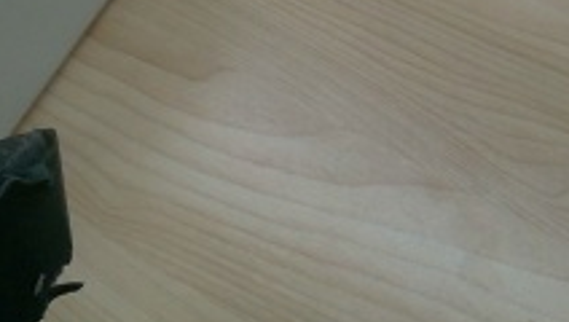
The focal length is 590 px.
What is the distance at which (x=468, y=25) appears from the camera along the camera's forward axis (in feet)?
0.829

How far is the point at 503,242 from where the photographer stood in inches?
8.91

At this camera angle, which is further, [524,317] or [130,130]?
[130,130]

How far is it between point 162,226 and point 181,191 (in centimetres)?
1.5

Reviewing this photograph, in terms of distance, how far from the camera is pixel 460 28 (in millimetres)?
253

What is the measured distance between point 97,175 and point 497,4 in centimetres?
18.9

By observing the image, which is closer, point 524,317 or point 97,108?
point 524,317

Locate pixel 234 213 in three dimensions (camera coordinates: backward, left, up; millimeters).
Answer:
(-233, 19, -20)

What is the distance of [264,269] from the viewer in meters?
0.226

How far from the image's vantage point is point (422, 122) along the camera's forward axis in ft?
0.790

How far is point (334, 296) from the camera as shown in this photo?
22.3 cm

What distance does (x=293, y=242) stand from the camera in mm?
229

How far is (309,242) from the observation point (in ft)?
0.750

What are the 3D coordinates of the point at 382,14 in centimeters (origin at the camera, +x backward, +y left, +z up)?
(-25.5, -4.4, 6.5)

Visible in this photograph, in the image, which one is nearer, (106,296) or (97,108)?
(106,296)

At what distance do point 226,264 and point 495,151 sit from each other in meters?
0.117

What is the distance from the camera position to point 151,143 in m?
0.242

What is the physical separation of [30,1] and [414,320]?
182mm

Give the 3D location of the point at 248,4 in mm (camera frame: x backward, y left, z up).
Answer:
(-259, 16, 71)

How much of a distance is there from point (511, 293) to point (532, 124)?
2.75 inches

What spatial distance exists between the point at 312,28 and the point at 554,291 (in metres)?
0.144
